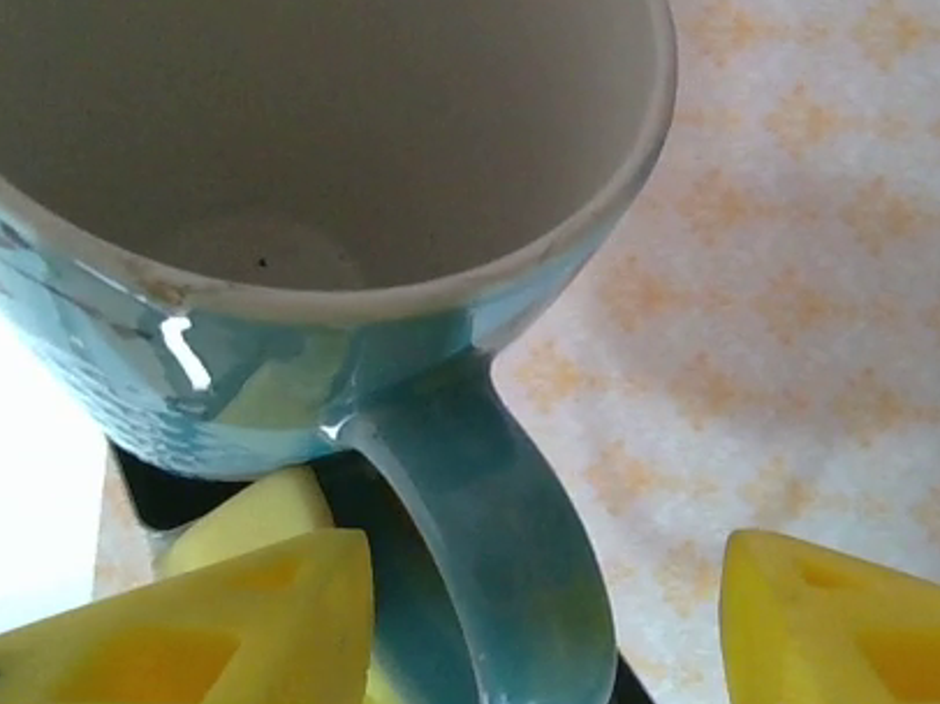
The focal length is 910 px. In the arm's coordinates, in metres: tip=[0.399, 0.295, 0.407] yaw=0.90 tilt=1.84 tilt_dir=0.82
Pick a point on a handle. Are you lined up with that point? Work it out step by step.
Handle: at (498, 654)
Spot straight below the gripper: (561, 573)
Gap right in the picture ≈ -0.008 m
Gap up in the picture ≈ 0.004 m
Picture right, in the arm's axes = (cos(yaw), sin(yaw)) = (cos(0.90), sin(0.90)) = (0.622, 0.783)
Picture up, in the arm's axes = (-sin(yaw), cos(yaw)) = (-0.783, 0.622)
Move = gap right * picture right + gap up * picture up = -0.008 * (0.622, 0.783) + 0.004 * (-0.783, 0.622) = (-0.008, -0.004) m
Target = tip + move = (0.399, 0.295) + (-0.008, -0.004) = (0.391, 0.291) m
Length of the move = sqrt((-0.008)^2 + (-0.004)^2) = 0.009 m
Lined up (within 0.02 m)? 0.009 < 0.02, so yes
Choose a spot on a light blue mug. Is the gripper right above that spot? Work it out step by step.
Light blue mug: at (272, 54)
Spot straight below the gripper: (561, 573)
Gap right in the picture ≈ 0.057 m (as if seen from straight overhead; perspective puts the point's pixel left of the landing spot)
Gap up in the picture ≈ -0.041 m (as if seen from straight overhead; perspective puts the point's pixel above the landing spot)
Picture right, in the arm's axes = (cos(yaw), sin(yaw)) = (cos(0.90), sin(0.90)) = (0.622, 0.783)
Picture up, in the arm's axes = (-sin(yaw), cos(yaw)) = (-0.783, 0.622)
Move = gap right * picture right + gap up * picture up = 0.057 * (0.622, 0.783) + (-0.041) * (-0.783, 0.622) = (0.068, 0.019) m
Target = tip + move = (0.399, 0.295) + (0.068, 0.019) = (0.467, 0.314) m
Length of the move = sqrt(0.068^2 + 0.019^2) = 0.071 m
Lined up (within 0.02 m)? 0.071 >= 0.02, so no
